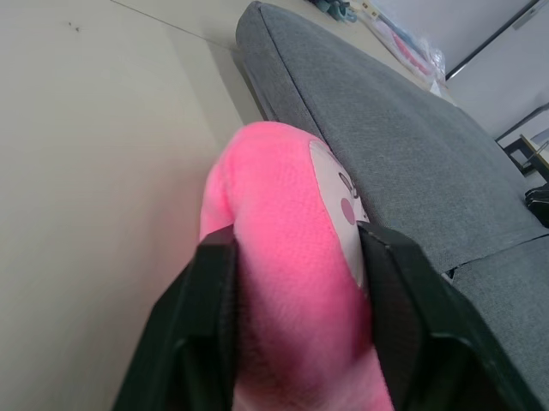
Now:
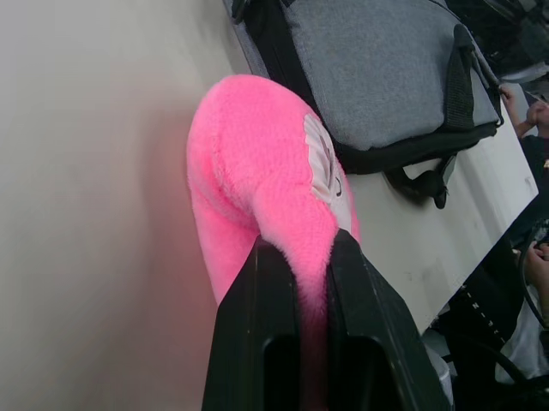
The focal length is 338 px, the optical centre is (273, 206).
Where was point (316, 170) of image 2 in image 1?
moved
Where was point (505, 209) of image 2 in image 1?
out of view
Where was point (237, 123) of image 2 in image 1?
moved
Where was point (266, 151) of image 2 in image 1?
moved
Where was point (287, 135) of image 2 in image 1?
moved
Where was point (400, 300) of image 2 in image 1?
on the gripper
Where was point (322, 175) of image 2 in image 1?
moved
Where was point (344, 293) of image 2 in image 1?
on the gripper
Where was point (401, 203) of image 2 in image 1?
out of view
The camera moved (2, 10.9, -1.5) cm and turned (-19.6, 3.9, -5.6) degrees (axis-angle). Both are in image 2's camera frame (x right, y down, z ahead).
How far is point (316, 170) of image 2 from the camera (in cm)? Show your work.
Same point in image 1: it moved, so can't triangulate
Depth ≈ 9.1 cm
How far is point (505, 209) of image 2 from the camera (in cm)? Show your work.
Same point in image 1: out of view, so can't triangulate
Depth ≈ 40.1 cm
